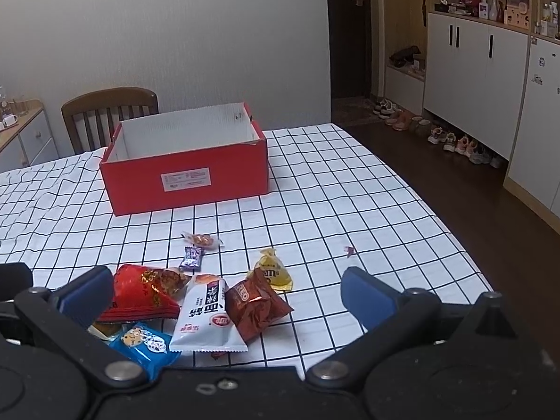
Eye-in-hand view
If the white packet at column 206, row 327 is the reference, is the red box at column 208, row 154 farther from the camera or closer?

farther

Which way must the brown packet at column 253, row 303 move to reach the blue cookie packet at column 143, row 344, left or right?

left

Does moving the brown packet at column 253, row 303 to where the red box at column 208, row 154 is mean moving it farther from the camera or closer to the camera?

farther

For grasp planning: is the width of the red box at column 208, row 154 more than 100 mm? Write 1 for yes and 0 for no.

1

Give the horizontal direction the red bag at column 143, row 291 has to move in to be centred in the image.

right

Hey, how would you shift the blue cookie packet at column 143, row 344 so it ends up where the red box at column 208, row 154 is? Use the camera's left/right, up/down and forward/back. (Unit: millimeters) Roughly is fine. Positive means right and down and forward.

[56, -213, 229]

